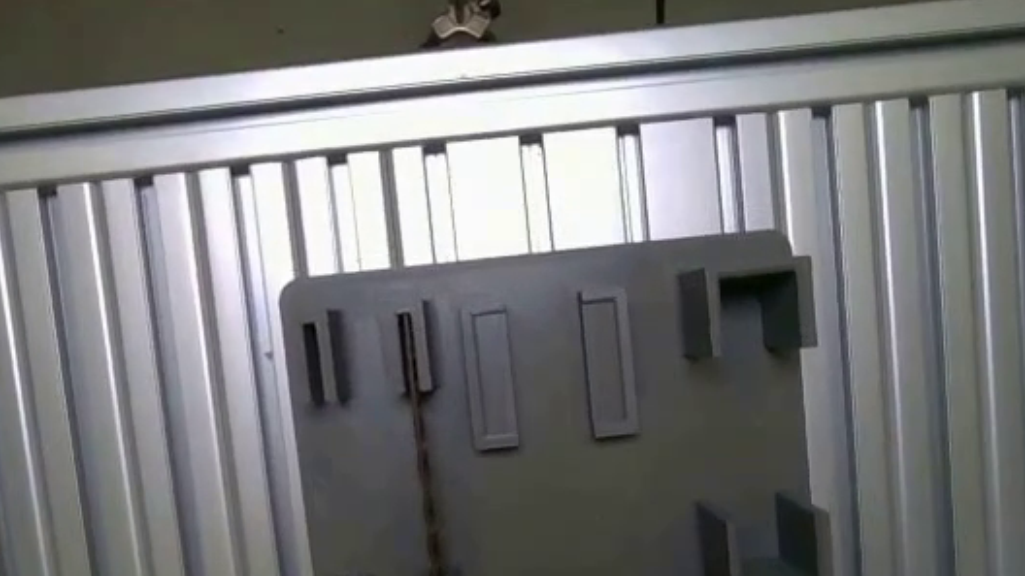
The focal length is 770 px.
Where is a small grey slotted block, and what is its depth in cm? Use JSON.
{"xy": [787, 575], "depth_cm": 29.6}
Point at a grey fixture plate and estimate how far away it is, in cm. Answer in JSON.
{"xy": [610, 390], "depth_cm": 30.3}
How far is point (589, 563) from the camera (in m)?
0.314
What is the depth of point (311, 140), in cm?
30.9
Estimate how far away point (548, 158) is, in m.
0.310
